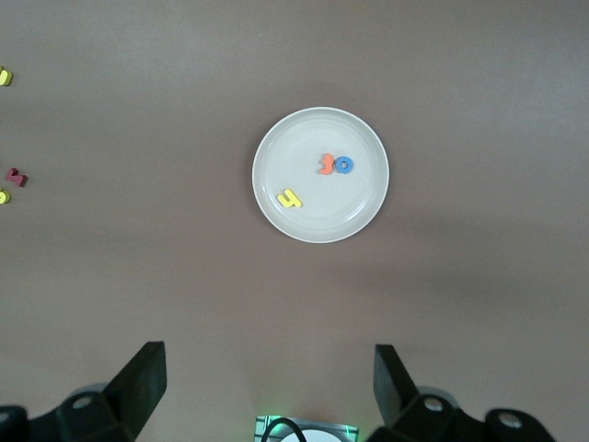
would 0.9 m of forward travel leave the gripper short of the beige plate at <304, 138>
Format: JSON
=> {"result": false}
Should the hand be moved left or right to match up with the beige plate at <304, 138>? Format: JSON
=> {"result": "right"}
